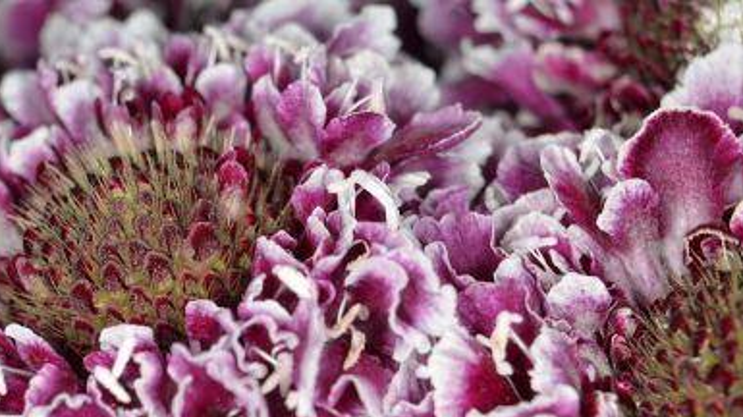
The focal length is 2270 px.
Teleop here, how wide is the purple petal at x=684, y=172 so I can set the jaws? Tell me briefly.
=> Best guess: 8 mm.
